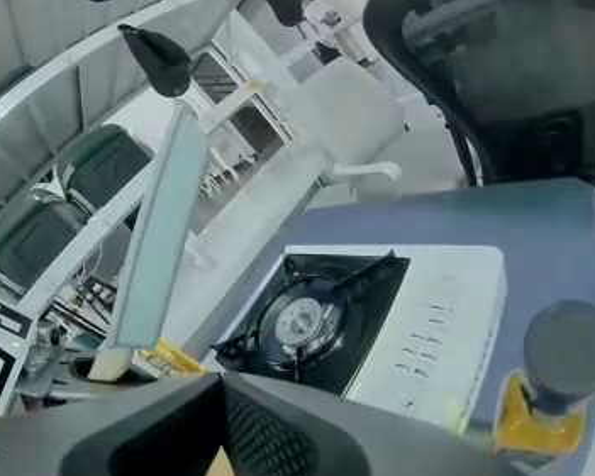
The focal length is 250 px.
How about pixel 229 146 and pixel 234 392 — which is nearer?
pixel 234 392

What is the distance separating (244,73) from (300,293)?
1.649 metres

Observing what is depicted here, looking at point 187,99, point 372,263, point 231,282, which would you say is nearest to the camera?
point 372,263

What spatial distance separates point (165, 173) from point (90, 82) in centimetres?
93.0

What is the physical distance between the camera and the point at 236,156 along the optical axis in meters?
3.609

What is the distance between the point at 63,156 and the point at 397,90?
6.090ft

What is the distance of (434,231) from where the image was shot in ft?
1.282

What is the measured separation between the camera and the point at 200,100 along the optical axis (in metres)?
3.270

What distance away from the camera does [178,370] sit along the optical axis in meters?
0.407

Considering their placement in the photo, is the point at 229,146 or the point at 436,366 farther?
the point at 229,146

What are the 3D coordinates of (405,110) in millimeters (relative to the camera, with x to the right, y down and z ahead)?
(552, -613, 1211)

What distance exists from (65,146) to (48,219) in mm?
583

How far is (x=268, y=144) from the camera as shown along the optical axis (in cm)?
382.6

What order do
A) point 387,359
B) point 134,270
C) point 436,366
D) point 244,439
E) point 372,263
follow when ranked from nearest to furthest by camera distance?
1. point 244,439
2. point 134,270
3. point 436,366
4. point 387,359
5. point 372,263

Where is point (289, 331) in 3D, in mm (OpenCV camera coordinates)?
(-8, 117, 314)

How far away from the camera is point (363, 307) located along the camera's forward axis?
0.281 meters

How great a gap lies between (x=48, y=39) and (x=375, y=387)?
1.598m

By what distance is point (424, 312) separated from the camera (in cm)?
23.6

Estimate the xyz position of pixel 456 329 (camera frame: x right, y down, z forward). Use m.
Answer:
(0.139, 0.075, 0.207)

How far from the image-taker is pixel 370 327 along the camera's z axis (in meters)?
0.258

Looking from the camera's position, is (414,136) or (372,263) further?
(414,136)

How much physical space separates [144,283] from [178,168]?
86 millimetres

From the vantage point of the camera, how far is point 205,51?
53.39 inches
